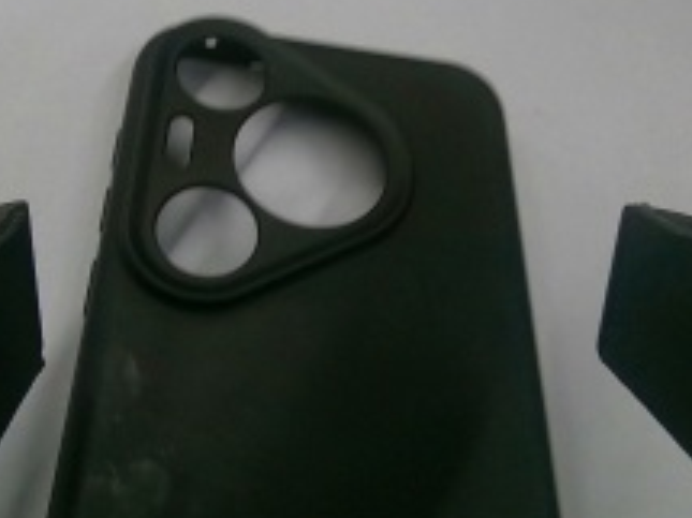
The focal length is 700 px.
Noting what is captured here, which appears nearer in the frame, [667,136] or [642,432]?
[642,432]

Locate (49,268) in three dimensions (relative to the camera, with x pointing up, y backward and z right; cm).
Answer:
(-0.2, -11.8, -5.3)

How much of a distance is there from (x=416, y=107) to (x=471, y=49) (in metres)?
0.036

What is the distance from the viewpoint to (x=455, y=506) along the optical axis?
0.108 m

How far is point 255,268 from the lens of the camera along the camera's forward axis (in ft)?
0.377

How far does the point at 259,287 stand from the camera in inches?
4.47

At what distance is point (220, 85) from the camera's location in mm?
138

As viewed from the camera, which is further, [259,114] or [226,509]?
[259,114]

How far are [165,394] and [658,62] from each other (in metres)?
0.147

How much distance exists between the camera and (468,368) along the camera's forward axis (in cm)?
11.9

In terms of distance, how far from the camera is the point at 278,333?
0.369 ft

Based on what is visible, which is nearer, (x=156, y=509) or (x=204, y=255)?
(x=156, y=509)

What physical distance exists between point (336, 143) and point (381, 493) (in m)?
0.072

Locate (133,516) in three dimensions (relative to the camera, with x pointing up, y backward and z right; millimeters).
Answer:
(-36, -95, -30)

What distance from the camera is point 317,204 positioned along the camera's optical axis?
0.455ft

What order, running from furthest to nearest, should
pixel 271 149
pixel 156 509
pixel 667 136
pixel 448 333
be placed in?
pixel 667 136 > pixel 271 149 > pixel 448 333 > pixel 156 509

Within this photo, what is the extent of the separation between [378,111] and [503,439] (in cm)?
6.4

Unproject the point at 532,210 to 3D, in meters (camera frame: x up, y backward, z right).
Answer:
(0.010, -0.151, 0.038)

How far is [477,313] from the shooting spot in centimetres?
12.4

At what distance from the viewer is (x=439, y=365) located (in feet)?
0.387

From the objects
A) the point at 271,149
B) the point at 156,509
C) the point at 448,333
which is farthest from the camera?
the point at 271,149

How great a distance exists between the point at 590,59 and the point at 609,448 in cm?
9.5

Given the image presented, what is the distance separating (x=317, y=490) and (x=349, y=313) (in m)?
0.029
